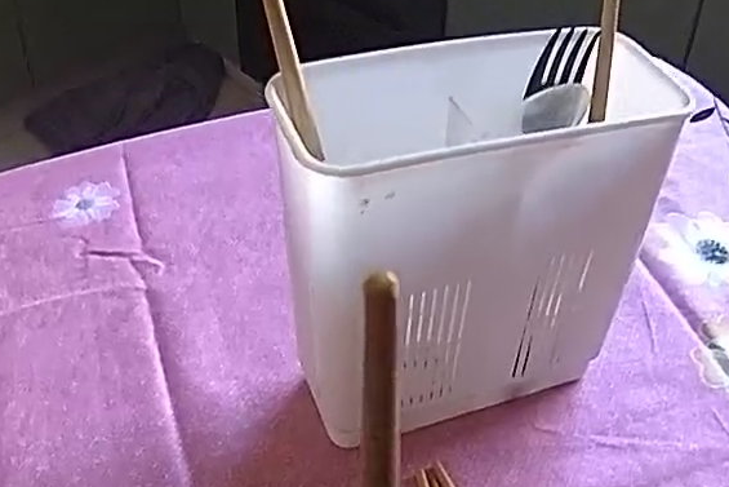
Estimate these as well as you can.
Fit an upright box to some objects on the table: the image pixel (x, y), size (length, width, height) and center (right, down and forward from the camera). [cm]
white plastic basket: [512, 255], [15.2, 7.2, 15.6], [4.2, 0.4, 31.7] cm

